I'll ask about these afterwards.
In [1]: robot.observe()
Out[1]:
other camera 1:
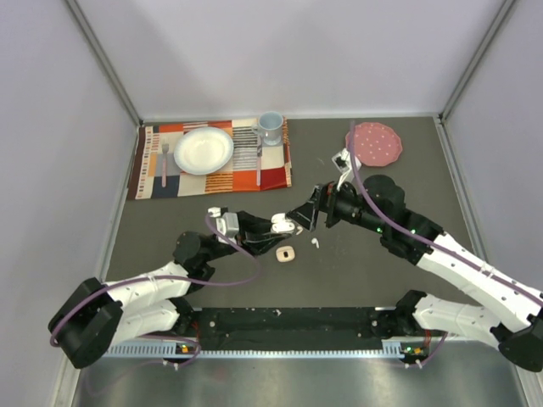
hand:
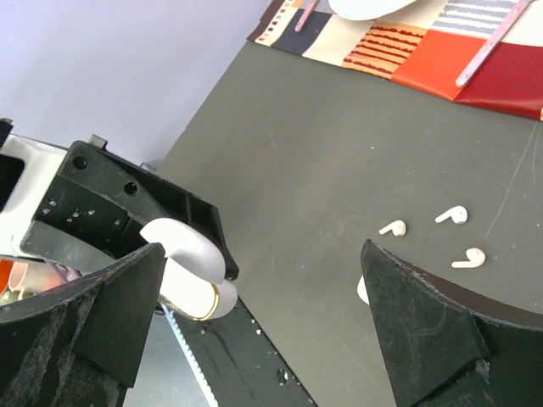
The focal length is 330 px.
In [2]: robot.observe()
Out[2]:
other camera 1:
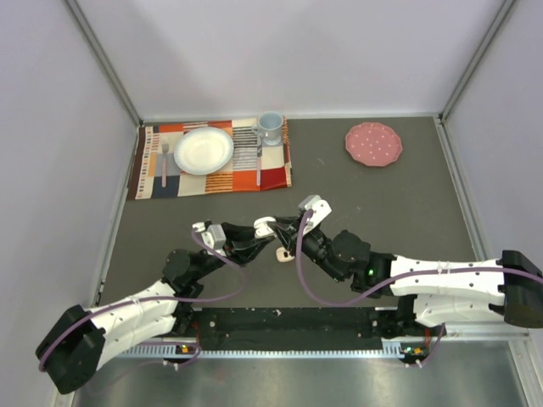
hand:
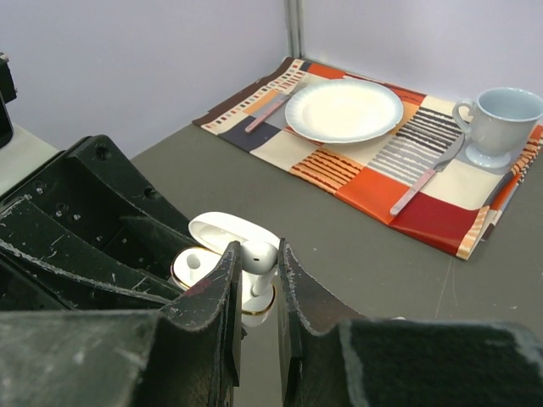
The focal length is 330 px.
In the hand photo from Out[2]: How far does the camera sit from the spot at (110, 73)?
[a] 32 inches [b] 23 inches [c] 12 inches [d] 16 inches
[b] 23 inches
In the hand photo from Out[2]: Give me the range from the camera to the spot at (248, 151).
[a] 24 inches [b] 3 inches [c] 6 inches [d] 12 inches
[a] 24 inches
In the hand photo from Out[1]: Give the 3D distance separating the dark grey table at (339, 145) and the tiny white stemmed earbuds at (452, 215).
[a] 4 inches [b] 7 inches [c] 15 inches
[b] 7 inches
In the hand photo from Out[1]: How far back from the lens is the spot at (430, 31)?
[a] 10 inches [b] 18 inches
[b] 18 inches
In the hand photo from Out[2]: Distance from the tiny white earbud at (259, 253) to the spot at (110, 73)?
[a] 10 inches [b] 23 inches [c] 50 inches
[b] 23 inches
